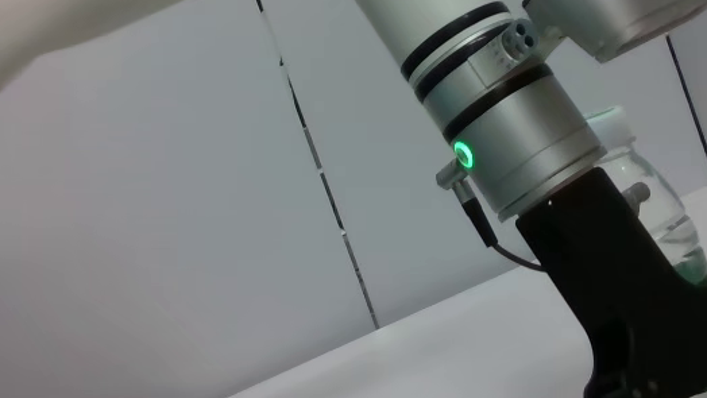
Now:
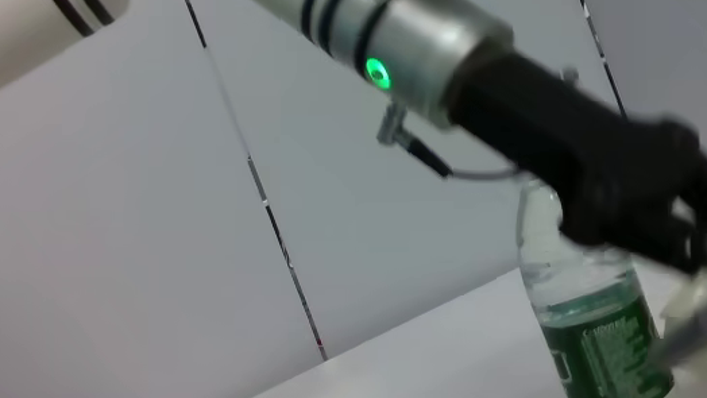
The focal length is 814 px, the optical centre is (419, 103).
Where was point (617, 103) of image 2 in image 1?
[679, 78]
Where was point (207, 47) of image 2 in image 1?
[263, 11]
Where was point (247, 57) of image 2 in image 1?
[304, 25]
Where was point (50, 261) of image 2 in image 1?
[111, 221]
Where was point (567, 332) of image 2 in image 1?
hidden
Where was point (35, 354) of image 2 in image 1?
[96, 311]
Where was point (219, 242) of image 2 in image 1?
[274, 208]
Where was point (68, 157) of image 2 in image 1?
[129, 120]
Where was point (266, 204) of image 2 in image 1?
[321, 172]
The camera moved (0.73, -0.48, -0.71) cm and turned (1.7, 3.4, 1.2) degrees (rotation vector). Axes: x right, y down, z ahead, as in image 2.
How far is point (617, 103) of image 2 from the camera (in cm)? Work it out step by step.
Same point in image 1: (679, 78)
Lens distortion: small
Without the rotation = (679, 78) rotated by (-1.7, -3.4, -1.2) degrees = (626, 98)
Shift in x = 626 - 617 = 9 px, too small to triangulate
Depth by eye ≈ 91.0 cm
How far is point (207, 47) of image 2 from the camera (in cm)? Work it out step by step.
Same point in image 1: (263, 11)
Lens distortion: small
Without the rotation = (263, 11) rotated by (-1.7, -3.4, -1.2) degrees = (211, 38)
Shift in y = 38 - 47 = -9 px, too small to triangulate
Depth by eye ≈ 80.4 cm
